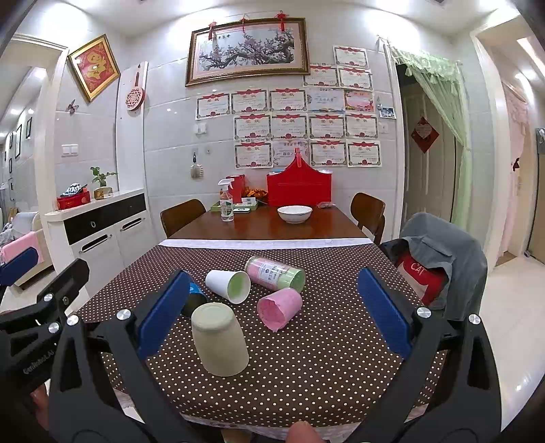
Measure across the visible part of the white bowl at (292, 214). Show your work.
Actual size ≈ 14.8 cm
Edges: (279, 214), (310, 214)
Apparent size = 310 - 279 = 31 px
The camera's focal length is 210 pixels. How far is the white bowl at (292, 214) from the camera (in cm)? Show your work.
Depth = focal length · actual size / apparent size = 210 · 14.8 / 31 = 100.3 cm
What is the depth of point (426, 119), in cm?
175.5
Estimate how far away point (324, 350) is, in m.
0.286
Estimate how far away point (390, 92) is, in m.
1.301
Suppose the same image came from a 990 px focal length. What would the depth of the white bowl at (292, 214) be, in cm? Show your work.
Depth = focal length · actual size / apparent size = 990 · 14.8 / 31 = 472.6 cm
